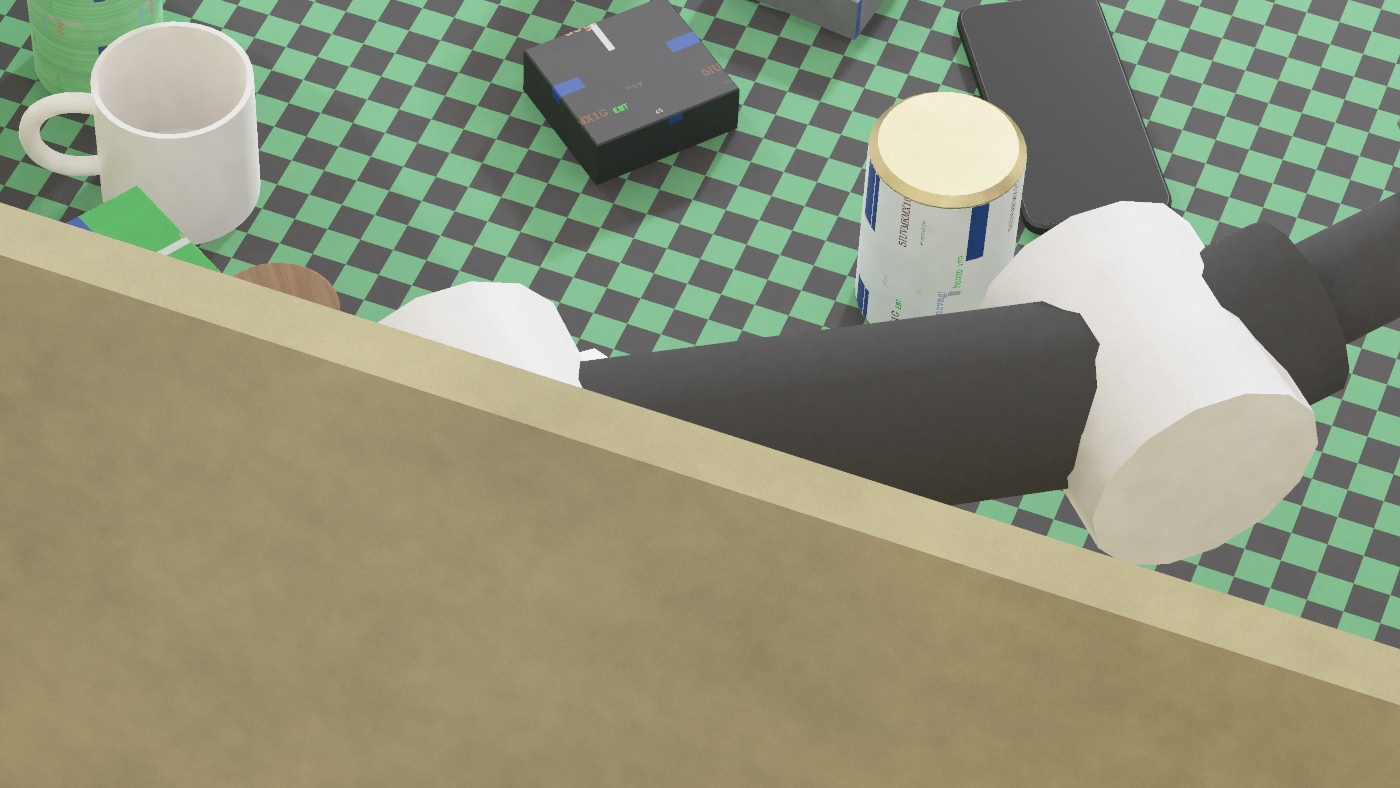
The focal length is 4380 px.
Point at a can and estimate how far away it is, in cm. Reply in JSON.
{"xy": [937, 206], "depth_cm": 202.1}
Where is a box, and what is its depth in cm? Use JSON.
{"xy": [630, 90], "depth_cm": 216.7}
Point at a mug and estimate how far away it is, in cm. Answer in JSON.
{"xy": [166, 126], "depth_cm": 217.2}
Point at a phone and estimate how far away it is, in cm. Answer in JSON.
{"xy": [1063, 106], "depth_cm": 220.0}
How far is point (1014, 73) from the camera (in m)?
2.214
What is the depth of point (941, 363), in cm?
164.6
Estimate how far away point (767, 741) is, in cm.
142.4
